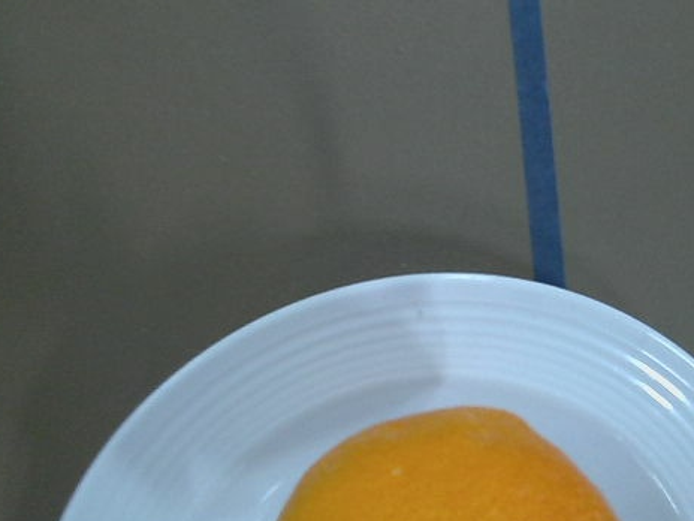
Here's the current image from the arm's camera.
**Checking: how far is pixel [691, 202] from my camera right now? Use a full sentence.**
The z-distance from the camera to pixel [691, 202] is 23 centimeters.

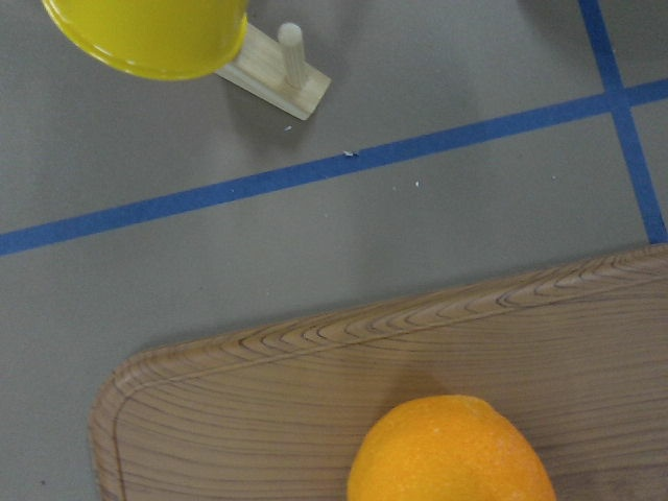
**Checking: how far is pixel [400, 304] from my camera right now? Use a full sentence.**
The z-distance from the camera to pixel [400, 304] is 22 centimeters.

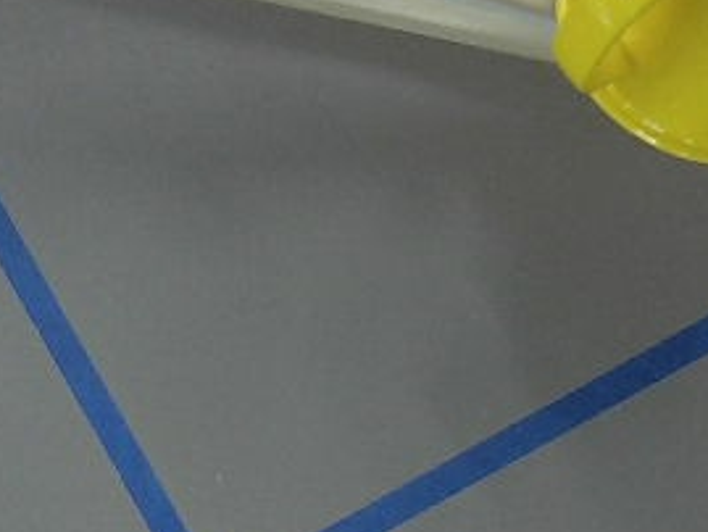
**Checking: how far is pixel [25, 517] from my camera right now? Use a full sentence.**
The z-distance from the camera to pixel [25, 517] is 38 centimeters.

